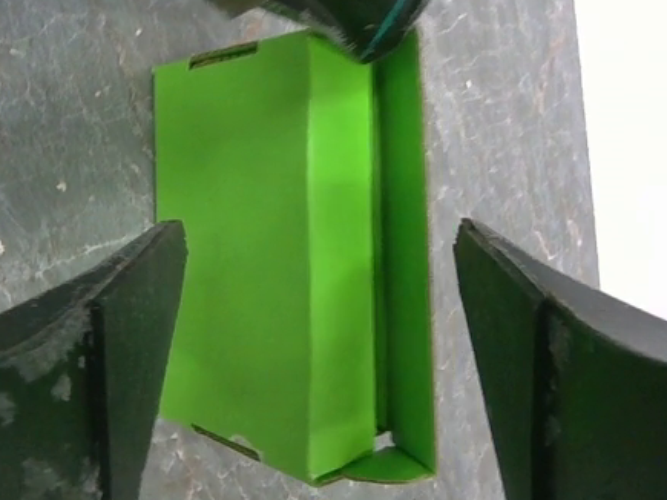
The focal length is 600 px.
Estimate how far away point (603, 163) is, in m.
0.56
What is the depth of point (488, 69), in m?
0.41
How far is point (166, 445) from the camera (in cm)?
21.6
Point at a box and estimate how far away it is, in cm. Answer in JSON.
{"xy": [290, 154], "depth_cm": 17.1}
